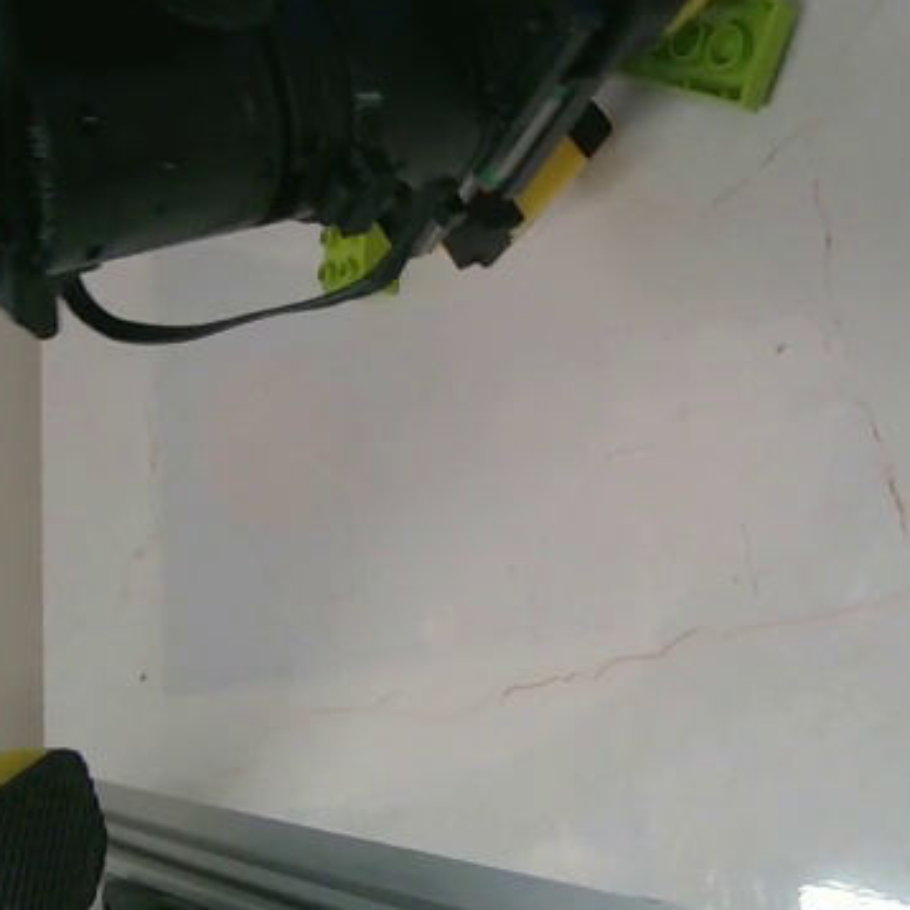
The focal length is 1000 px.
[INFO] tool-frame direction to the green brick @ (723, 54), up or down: up
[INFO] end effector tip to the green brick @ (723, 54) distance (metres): 0.259
